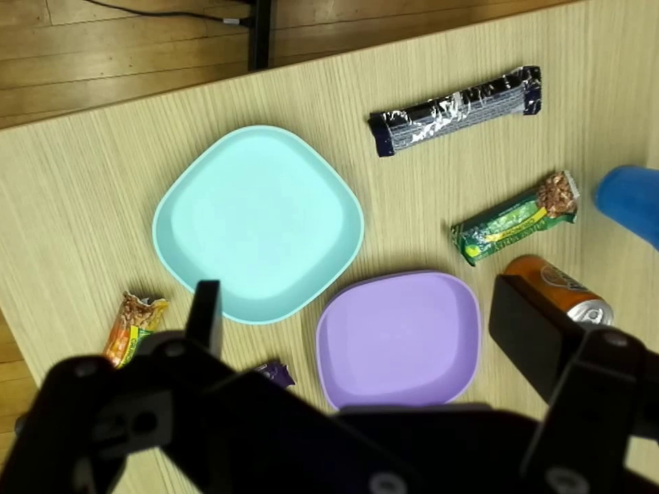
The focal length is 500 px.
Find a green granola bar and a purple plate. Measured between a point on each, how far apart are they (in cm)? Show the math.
Green granola bar: pixel (543, 206), depth ≈ 51.6 cm
Purple plate: pixel (399, 323), depth ≈ 57.6 cm
Difference in the image plane ≈ 18.5 cm
Depth difference = 57.6 - 51.6 = 6.0 cm
Straight-line distance = √(difference in the image plane² + depth difference²) = √(18.5² + 6.0²) = 19.4 cm
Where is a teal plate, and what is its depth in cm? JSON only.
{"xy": [259, 224], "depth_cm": 51.9}
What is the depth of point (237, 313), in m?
0.530
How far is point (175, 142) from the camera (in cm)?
48.0
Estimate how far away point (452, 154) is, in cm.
50.9
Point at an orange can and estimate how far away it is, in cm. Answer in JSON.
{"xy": [576, 300], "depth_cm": 47.3}
